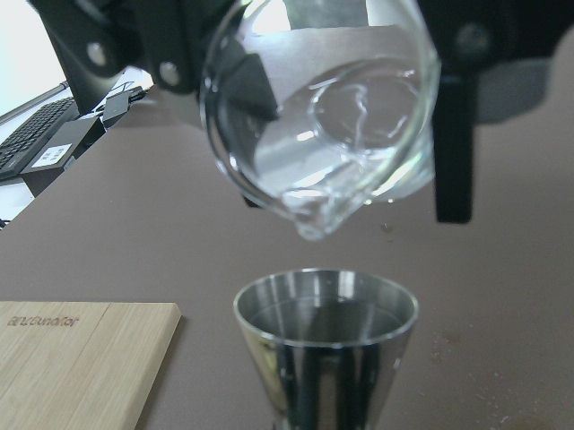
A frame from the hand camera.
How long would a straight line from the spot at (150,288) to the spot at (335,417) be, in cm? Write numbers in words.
Thirty-four centimetres
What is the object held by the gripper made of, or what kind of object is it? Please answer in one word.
Glass
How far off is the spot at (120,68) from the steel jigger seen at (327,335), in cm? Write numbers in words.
Nine centimetres
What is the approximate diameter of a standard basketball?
A standard basketball is approximately 24 centimetres in diameter.
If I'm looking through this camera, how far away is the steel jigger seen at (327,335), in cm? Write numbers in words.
Twelve centimetres
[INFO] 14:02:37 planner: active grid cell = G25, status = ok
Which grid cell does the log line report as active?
The active grid cell is G25.
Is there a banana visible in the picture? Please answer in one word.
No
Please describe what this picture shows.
A dark gripper holds a clear glass vessel with a pouring lip above a shiny metal cup on a brown surface, with a light wooden board and a black keyboard nearby.
